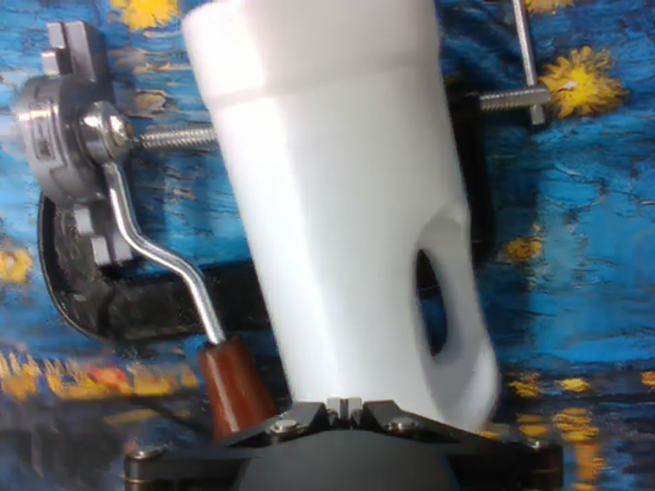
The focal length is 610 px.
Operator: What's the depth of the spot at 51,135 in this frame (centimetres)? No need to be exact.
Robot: ~33 cm
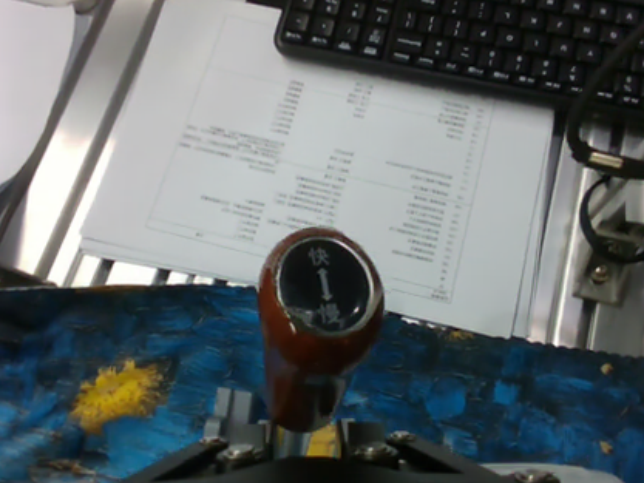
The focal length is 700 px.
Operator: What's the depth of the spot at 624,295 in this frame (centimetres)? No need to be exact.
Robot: ~46 cm
